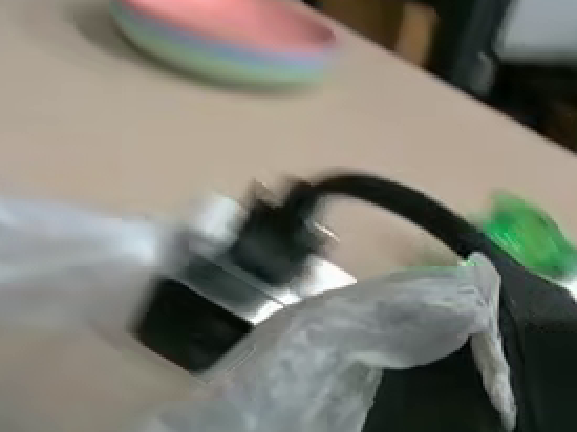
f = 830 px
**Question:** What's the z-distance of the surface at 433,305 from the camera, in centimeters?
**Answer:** 7 cm

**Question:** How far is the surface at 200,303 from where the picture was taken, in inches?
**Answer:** 8 in

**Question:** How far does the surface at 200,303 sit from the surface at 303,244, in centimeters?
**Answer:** 4 cm

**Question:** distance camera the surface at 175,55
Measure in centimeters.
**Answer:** 62 cm

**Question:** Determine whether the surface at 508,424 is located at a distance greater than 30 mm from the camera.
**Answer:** Yes

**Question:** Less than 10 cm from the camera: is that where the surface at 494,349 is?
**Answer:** Yes

